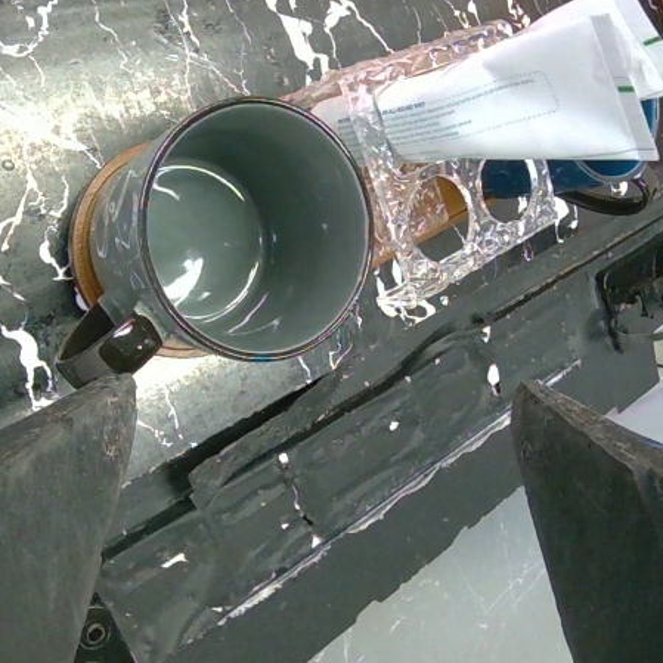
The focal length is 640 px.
the white packet at x=536, y=101 measured width: 4.1 cm
the white packet at x=536, y=101 distance from viewpoint: 20.5 cm
